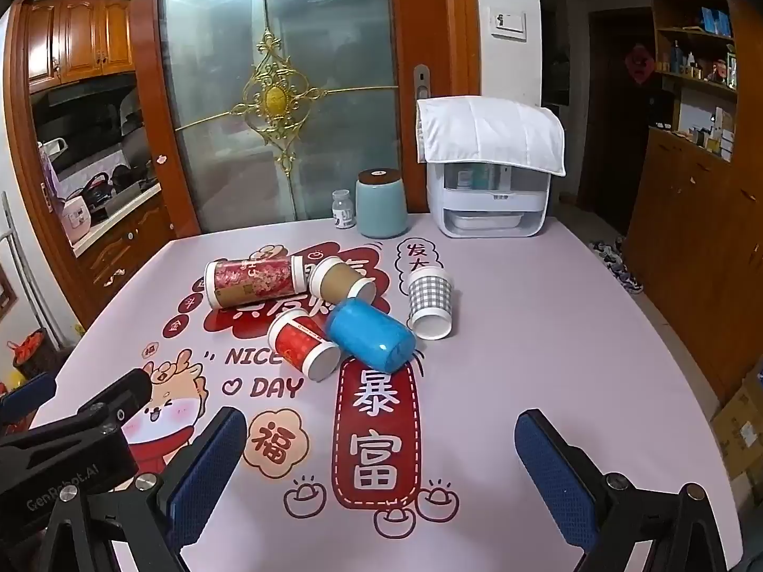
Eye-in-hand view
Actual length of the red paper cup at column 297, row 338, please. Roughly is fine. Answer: 10 cm
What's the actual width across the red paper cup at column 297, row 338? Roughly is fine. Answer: 6 cm
